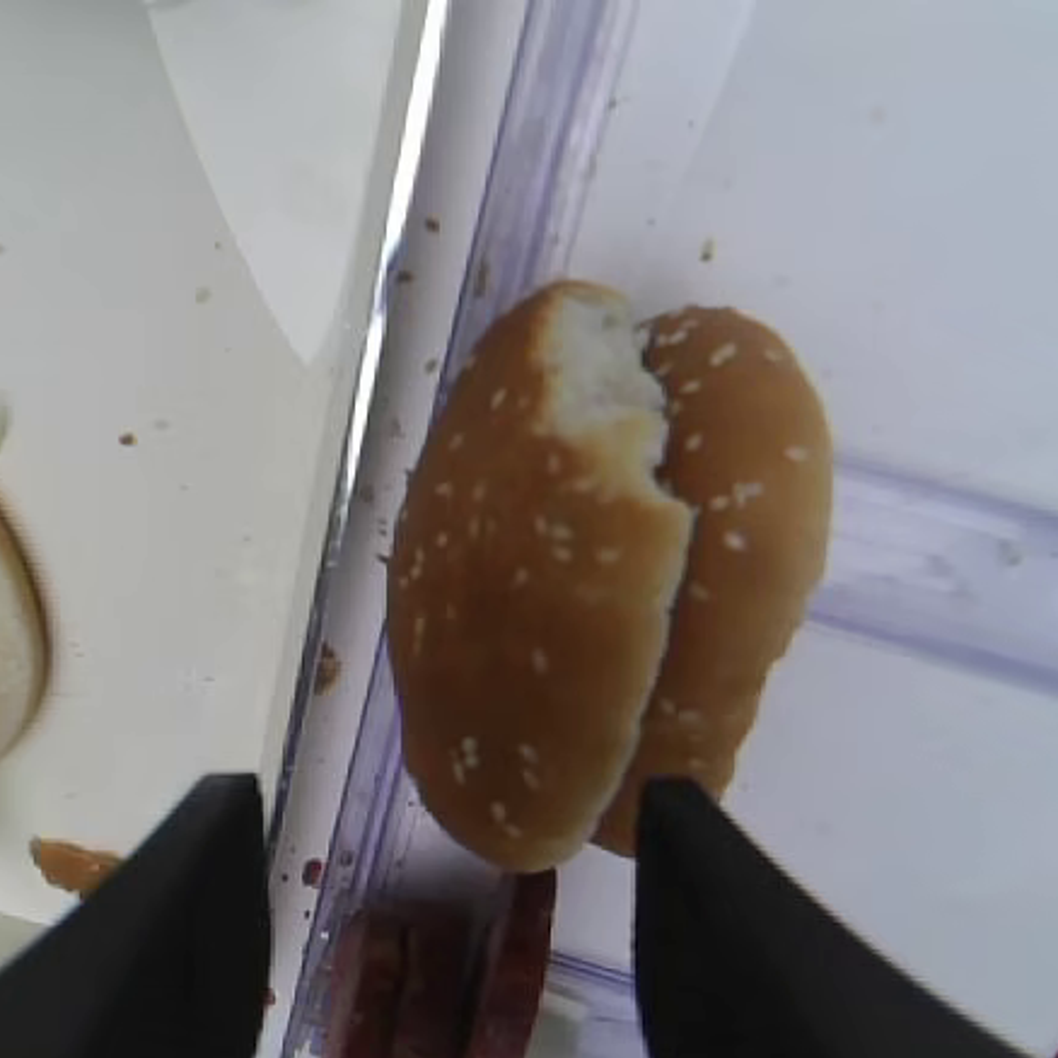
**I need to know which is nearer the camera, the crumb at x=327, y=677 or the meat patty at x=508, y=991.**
meat patty

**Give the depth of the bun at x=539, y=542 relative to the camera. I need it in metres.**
0.139

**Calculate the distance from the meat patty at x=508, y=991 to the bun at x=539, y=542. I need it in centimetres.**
11.7

